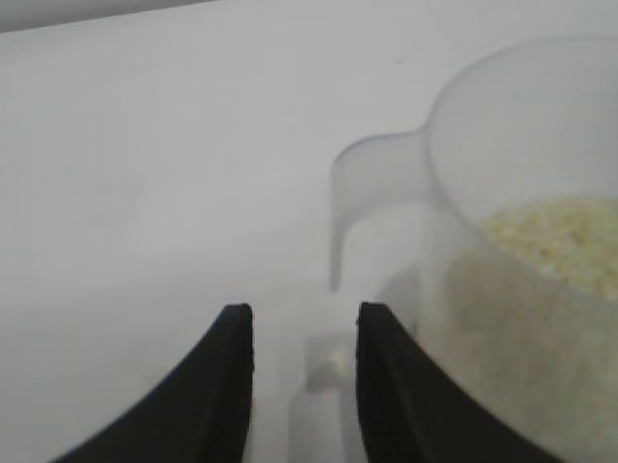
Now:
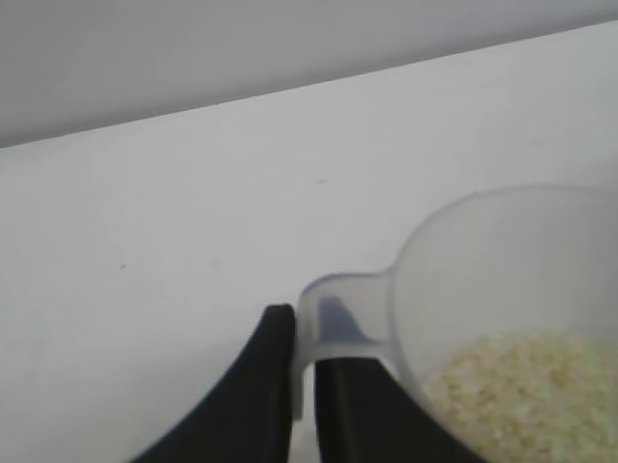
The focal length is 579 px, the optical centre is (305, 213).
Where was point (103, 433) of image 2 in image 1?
[164, 271]
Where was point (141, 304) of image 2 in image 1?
[198, 171]
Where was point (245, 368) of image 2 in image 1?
on the gripper
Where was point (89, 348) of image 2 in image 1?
[150, 204]
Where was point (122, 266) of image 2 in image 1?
[180, 138]
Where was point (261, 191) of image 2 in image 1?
[313, 80]
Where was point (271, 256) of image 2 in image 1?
[320, 137]
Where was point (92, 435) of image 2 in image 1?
[154, 272]
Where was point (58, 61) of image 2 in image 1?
out of view
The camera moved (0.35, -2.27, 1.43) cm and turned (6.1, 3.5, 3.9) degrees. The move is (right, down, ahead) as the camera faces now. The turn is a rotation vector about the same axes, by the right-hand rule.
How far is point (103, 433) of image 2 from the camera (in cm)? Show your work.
Same point in image 1: (164, 271)
Lens distortion: small
Without the rotation = (164, 271) rotated by (-6.1, -3.5, -3.9) degrees = (130, 347)
Shift in y = 347 − 433 = -86 px
Pixels from centre = 347 − 213 = 134 px
Depth = (focal length × move down − pixels from centre × move ahead) ÷ shift = (579 × (-2.27) − 134 × 1.43) ÷ (-86) = (-1314.33 − 191.62) ÷ (-86) = -1505.95 ÷ (-86) = 17.5 cm
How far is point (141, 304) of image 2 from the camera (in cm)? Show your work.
Same point in image 1: (198, 171)
Lens distortion: small
Without the rotation = (198, 171) rotated by (-6.1, -3.5, -3.9) degrees = (161, 241)
Shift in y = 241 − 304 = -63 px
Pixels from centre = 241 − 213 = 28 px
Depth = (focal length × move down − pixels from centre × move ahead) ÷ shift = (579 × (-2.27) − 28 × 1.43) ÷ (-63) = (-1314.33 − 40.04) ÷ (-63) = -1354.37 ÷ (-63) = 21.5 cm
